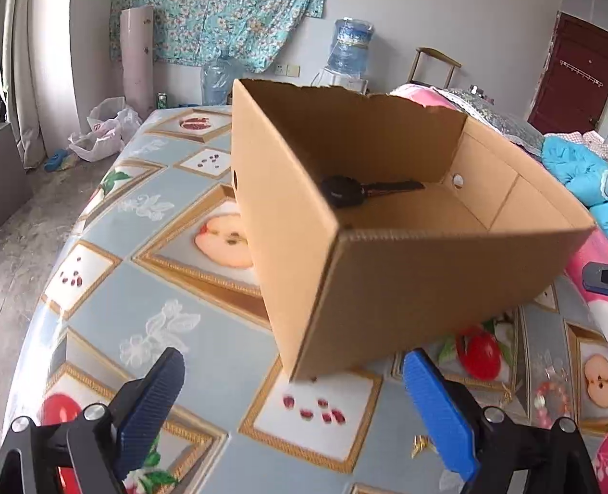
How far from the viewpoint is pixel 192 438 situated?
0.12 m

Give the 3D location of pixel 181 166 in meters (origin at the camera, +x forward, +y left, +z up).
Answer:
(0.317, 0.142, 0.097)

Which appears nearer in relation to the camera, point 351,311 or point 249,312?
point 351,311

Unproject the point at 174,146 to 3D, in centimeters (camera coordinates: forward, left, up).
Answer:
(35.6, 17.2, 13.9)

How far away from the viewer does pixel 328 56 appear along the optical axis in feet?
5.73

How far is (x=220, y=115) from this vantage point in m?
0.46

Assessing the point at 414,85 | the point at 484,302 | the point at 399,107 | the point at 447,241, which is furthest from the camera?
the point at 414,85

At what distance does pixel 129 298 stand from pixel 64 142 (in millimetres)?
1677

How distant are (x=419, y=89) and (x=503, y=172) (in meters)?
0.65

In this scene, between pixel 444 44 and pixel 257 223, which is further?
pixel 444 44

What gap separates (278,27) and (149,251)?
1.94m

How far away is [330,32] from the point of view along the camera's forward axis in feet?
5.33

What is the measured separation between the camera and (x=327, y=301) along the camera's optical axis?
0.336ft

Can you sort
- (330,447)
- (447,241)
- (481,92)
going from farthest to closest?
(481,92) > (330,447) > (447,241)

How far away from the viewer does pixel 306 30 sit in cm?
159.3

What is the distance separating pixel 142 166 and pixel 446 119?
37.4 cm

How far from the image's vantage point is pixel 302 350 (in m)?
0.13

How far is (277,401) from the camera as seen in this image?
150 mm

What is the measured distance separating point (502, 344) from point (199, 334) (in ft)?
0.79

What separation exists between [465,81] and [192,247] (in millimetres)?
2659

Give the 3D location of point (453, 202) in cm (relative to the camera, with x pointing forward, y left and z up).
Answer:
(35.7, -20.0, 6.3)

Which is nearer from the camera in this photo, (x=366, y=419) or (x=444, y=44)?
(x=366, y=419)

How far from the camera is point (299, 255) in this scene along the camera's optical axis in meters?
0.11
